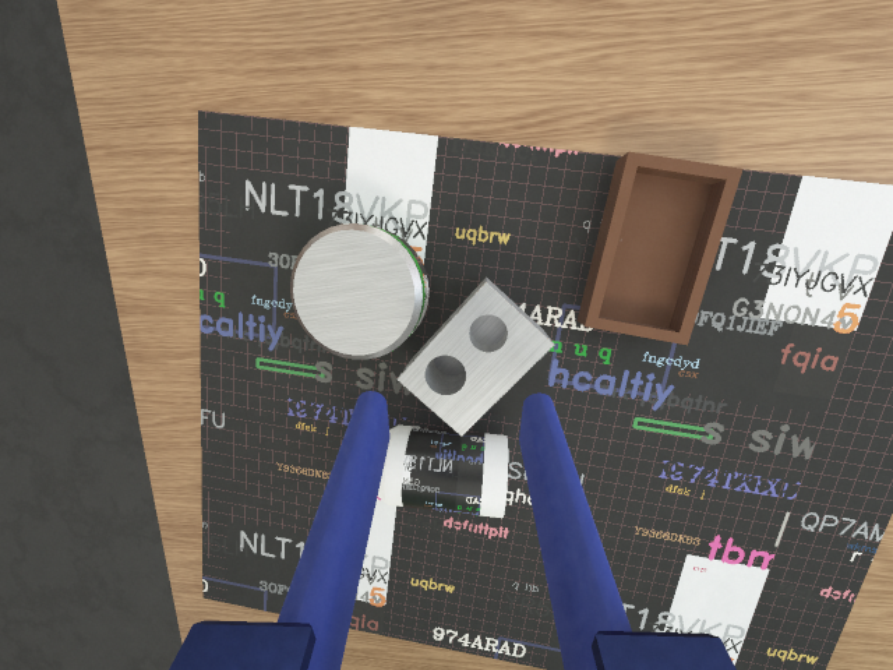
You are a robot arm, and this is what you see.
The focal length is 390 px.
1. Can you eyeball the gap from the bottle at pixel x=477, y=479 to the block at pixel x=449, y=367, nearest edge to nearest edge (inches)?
0.4 inches.
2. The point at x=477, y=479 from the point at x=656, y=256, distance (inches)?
7.0 inches.
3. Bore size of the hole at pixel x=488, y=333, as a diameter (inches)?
0.9 inches.
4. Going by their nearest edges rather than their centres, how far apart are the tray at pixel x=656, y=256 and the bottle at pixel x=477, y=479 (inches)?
3.5 inches.
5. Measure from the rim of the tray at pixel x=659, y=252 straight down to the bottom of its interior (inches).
0.6 inches.
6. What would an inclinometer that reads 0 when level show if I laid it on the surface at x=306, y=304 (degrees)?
0 deg.
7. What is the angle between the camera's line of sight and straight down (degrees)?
13 deg.
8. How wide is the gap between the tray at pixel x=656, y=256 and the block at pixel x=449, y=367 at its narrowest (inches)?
0.9 inches.
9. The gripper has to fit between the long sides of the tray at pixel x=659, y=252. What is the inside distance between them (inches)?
1.9 inches.
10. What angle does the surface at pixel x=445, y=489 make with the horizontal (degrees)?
4 deg.
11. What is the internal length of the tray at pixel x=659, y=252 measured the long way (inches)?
3.5 inches.
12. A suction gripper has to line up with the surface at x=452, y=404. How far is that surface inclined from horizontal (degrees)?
0 deg.
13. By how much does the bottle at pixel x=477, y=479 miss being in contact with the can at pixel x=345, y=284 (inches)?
2.0 inches.
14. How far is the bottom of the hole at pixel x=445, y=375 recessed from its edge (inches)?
1.5 inches.
